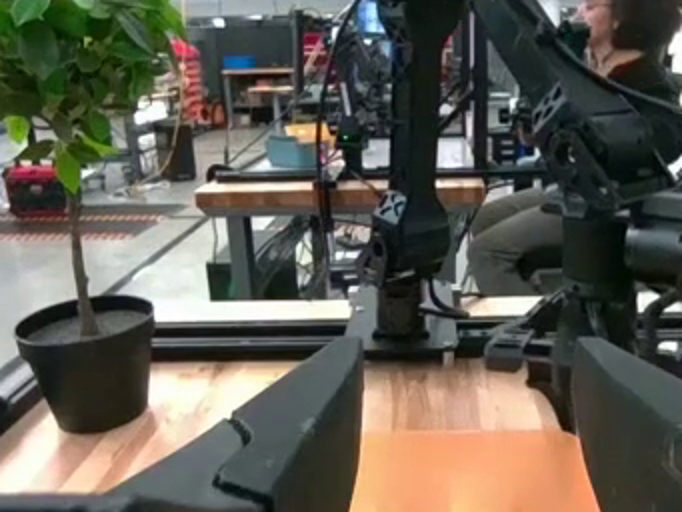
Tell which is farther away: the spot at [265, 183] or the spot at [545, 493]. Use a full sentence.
In terms of distance to the camera, between the spot at [265, 183] and the spot at [545, 493] the larger belongs to the spot at [265, 183].
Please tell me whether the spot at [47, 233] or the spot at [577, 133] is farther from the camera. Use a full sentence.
Depth comparison of the spot at [47, 233] and the spot at [577, 133]: the farther is the spot at [47, 233].
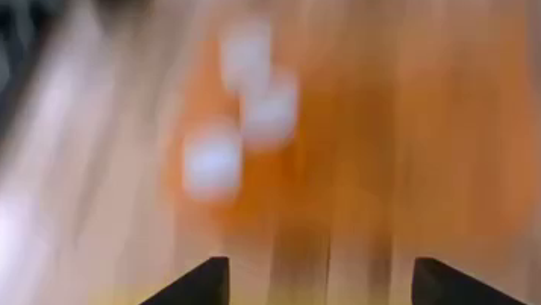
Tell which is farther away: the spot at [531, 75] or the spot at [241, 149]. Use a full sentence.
In terms of distance to the camera, between the spot at [531, 75] and the spot at [241, 149] the larger belongs to the spot at [531, 75].
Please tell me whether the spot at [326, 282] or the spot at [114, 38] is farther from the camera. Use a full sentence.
Depth comparison of the spot at [326, 282] and the spot at [114, 38]: the farther is the spot at [114, 38].
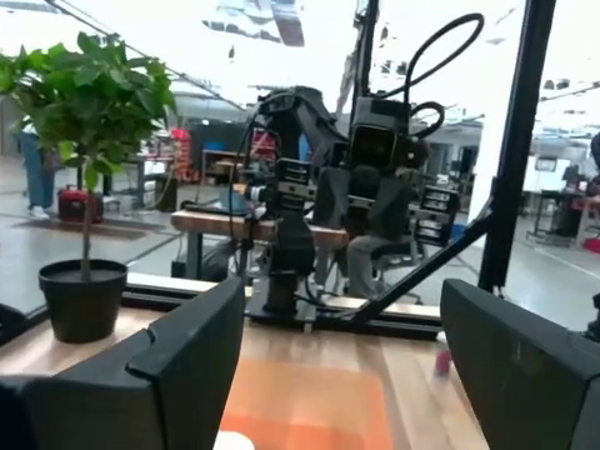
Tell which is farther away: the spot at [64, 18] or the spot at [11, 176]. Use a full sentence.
In terms of distance to the camera, between the spot at [64, 18] and the spot at [11, 176] the larger belongs to the spot at [11, 176].
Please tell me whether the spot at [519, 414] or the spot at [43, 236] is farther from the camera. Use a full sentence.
Depth comparison of the spot at [519, 414] and the spot at [43, 236]: the farther is the spot at [43, 236].
